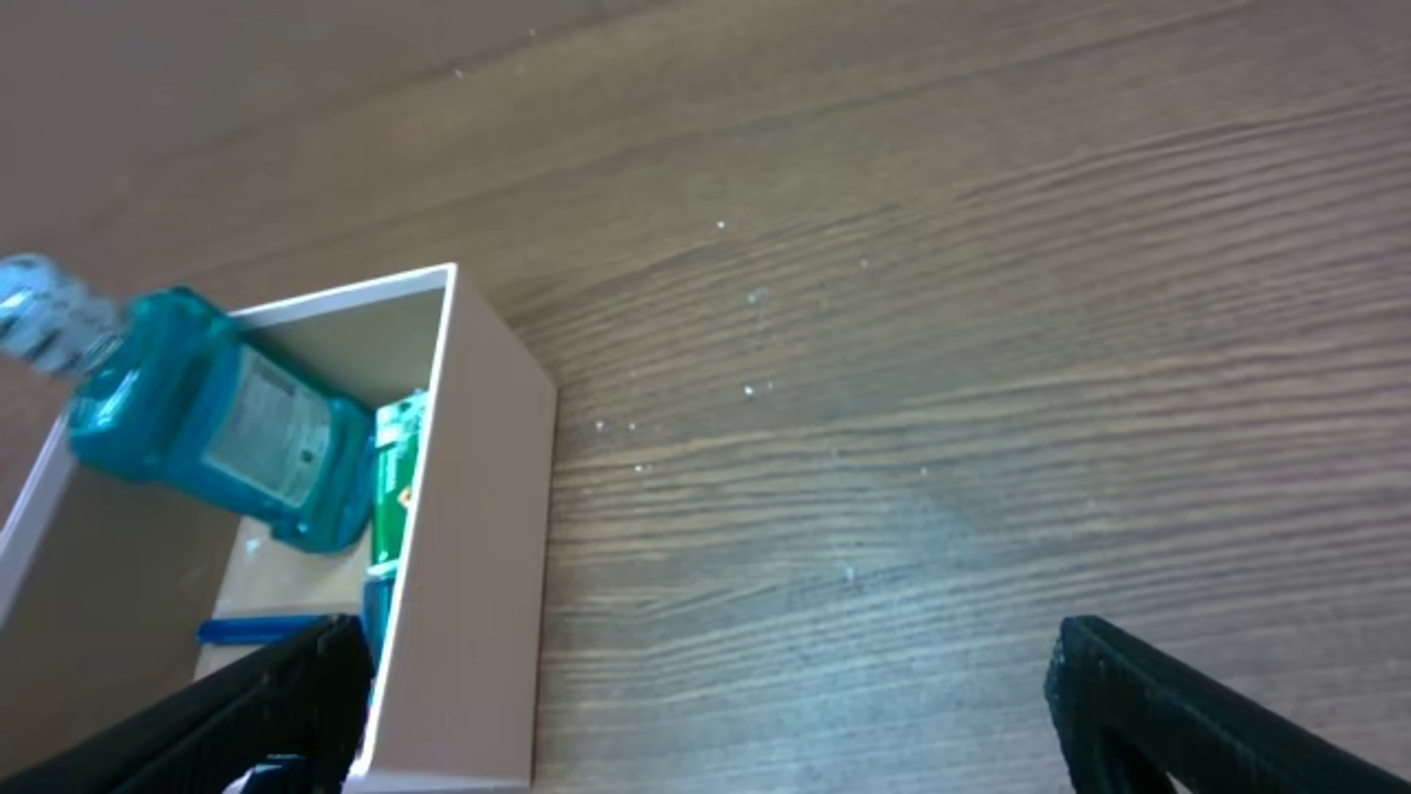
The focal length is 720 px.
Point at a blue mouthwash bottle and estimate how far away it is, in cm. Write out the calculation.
Location: (203, 415)
Endpoints: (149, 479), (216, 309)
Apparent size = √((216 - 149)² + (479 - 309)²) = 183 px
Actual size ≈ 7.2 cm
Distance = focal length × actual size / apparent size = 720 × 7.2 / 183 = 28.3 cm
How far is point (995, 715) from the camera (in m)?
0.250
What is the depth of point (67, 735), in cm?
29.1
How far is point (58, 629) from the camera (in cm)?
29.1
